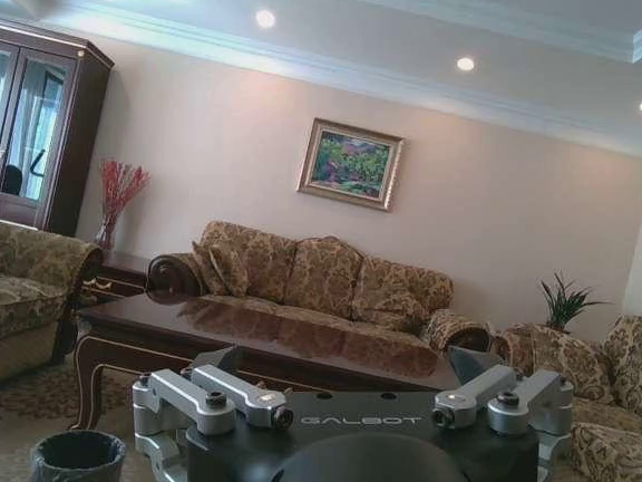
[request] Please report the distance between the lens and the bin at [71, 474].
A) 265 cm B) 106 cm C) 67 cm D) 168 cm
[reply] B
[request] From the camera's point of view, is pixel [217, 237] more than 500 cm away?
A) No B) Yes
[reply] A
[request] what depth is pixel [487, 155] at
A) 375 cm B) 92 cm C) 757 cm D) 186 cm
[reply] A
[request] How far is pixel [145, 60] from me, looking through this camera?
A) 734 cm B) 377 cm C) 194 cm D) 1428 cm
[reply] B
[request] What distance is pixel [309, 108] from the camera at?
A) 543 cm B) 784 cm C) 376 cm
[reply] C
[request] the depth at pixel [225, 318]?
A) 353 cm B) 207 cm
[reply] B
[request] Could you estimate how far pixel [493, 318] is from the camera?
A) 371 cm B) 752 cm
[reply] A
[request] Measure how far the bin at [71, 474] and pixel [493, 318] are from each other.
A) 338 cm B) 601 cm C) 190 cm D) 1068 cm
[reply] A
